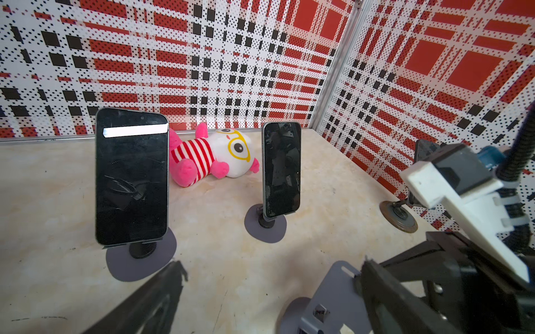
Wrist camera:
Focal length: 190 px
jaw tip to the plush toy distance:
13 in
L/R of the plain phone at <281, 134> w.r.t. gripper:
right
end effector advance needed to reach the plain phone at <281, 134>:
9 in
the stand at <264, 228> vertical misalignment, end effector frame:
down: 7 in
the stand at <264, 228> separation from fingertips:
11 in
